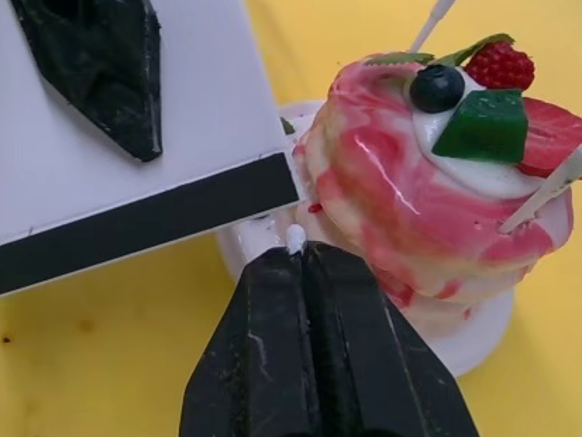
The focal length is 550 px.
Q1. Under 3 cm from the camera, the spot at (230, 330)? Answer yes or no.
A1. No.

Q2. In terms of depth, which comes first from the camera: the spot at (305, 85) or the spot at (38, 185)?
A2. spot at (38, 185)

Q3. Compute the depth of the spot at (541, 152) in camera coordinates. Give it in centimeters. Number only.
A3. 15.0

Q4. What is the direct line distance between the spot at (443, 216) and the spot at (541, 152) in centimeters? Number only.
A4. 3.0

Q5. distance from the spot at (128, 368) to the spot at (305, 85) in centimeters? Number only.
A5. 15.2

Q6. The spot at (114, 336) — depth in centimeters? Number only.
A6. 16.4

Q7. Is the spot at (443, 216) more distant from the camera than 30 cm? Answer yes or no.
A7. No.

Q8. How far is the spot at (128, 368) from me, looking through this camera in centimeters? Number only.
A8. 16.2

